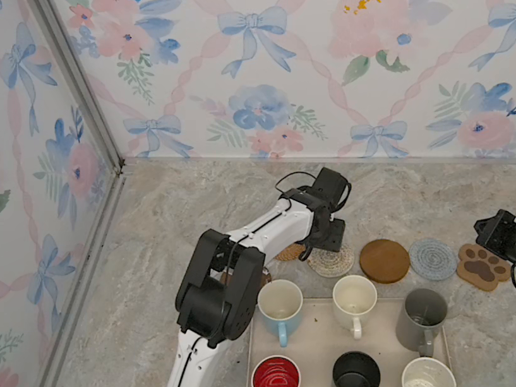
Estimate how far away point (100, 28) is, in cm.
98.0
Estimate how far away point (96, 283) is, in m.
1.011
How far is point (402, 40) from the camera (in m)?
1.018
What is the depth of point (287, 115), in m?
1.161
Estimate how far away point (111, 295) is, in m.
0.988
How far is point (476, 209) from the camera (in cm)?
113.3
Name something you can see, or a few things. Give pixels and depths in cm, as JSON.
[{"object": "red inside mug", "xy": [276, 379], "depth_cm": 84.9}, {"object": "cream white mug", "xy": [354, 295], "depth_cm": 92.8}, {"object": "brown wooden round coaster", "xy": [384, 261], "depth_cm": 104.2}, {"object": "black mug", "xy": [354, 382], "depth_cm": 86.0}]
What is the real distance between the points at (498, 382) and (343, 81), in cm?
70.6
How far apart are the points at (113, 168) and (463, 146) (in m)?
0.931
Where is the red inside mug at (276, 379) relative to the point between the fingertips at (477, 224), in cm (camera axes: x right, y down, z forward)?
-35.8, 27.9, 0.9
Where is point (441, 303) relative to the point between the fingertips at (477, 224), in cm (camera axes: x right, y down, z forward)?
-5.9, 14.4, 1.5
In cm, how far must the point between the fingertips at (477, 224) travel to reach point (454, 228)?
26.5
